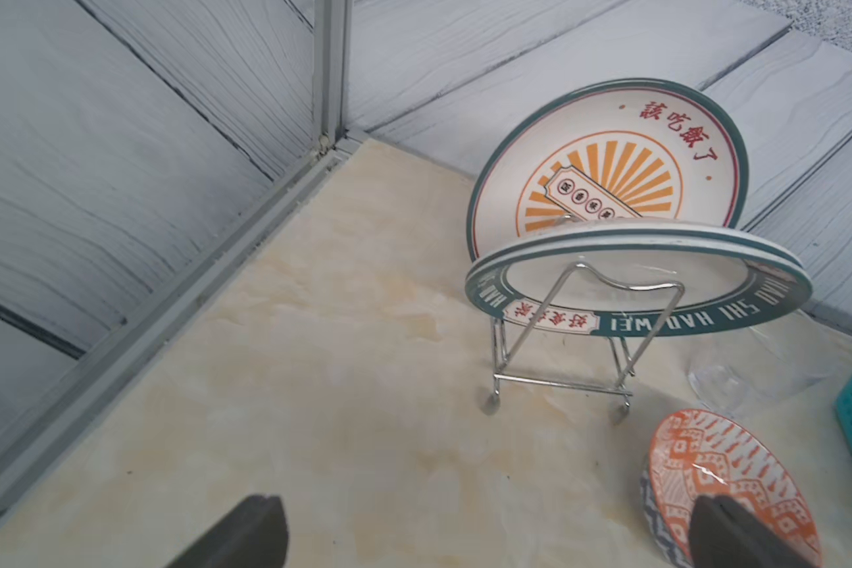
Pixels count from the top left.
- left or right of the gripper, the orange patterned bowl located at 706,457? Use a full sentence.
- With the gripper as reference, the orange patterned bowl located at 706,457 sits to the right.
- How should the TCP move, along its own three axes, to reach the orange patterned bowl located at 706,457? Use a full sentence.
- The gripper should go 17.1 centimeters to the right, 18.2 centimeters down and 16.6 centimeters forward.
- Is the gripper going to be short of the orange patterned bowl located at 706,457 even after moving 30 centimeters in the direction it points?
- Nope
